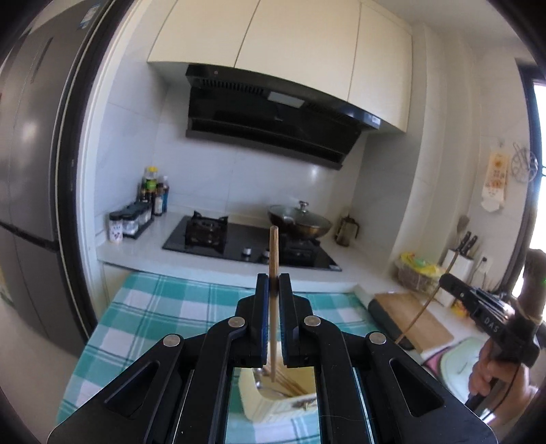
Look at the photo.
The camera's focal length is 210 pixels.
What is the depth value of the spot at pixel column 156, row 311, in millimetres? Tell me briefly. It's about 482 millimeters away.
Compare the spot at pixel column 199, row 58 with the spot at pixel column 175, row 80: which one is closer to the camera? Tell me briefly. The nearer one is the spot at pixel column 199, row 58.
does the spot at pixel column 156, row 225 sit closer to the lens than the spot at pixel column 346, row 223 does Yep
what is distance between the spot at pixel column 175, row 80 and the spot at pixel column 346, row 223
In millimetres, please. Tell me briefly. Looks like 1253 millimeters.
For the spot at pixel column 383, row 177 and the spot at pixel column 354, row 277, how much farther from the camera is the first, in millimetres? Tell me briefly. The gap is 186 millimeters.
How far do you reckon the spot at pixel column 156, row 311 is from the spot at pixel column 383, row 177, in millimetres? Tell me briefly. Close to 1189 millimeters.
